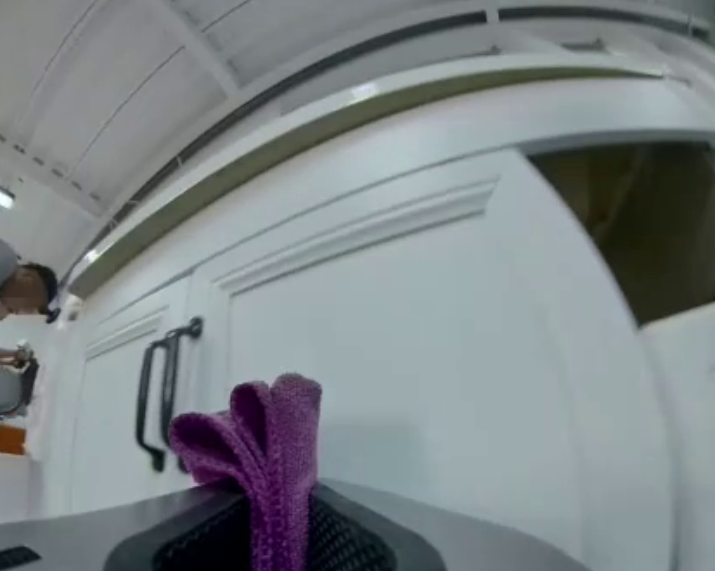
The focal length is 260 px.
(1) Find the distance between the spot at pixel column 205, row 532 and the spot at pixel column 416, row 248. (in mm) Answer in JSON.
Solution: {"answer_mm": 171}
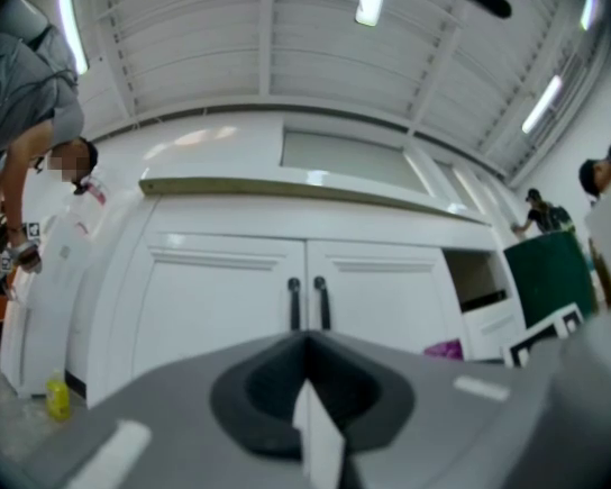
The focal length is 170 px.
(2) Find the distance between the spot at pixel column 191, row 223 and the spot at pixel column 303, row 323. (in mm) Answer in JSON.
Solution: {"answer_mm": 241}
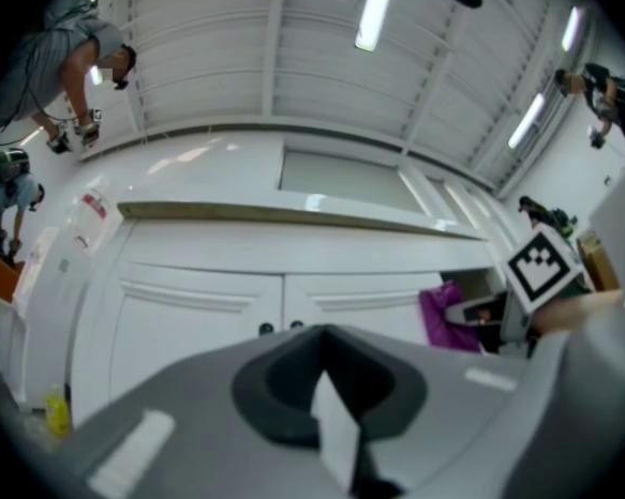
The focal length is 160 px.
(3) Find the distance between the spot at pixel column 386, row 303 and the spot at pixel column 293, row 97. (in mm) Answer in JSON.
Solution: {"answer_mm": 2328}
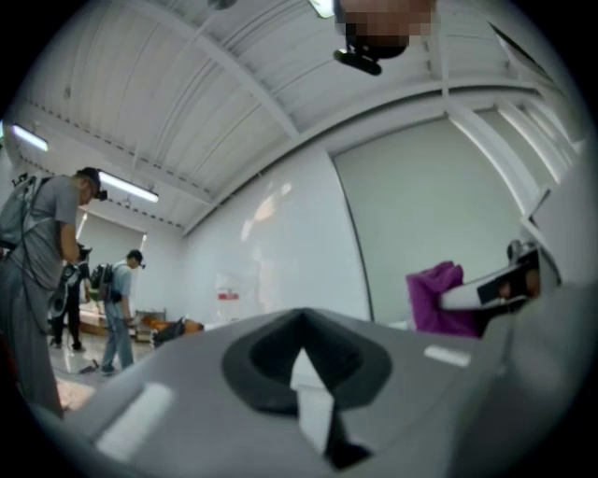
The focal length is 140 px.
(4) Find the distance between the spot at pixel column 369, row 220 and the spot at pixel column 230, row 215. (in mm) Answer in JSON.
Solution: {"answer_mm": 1972}
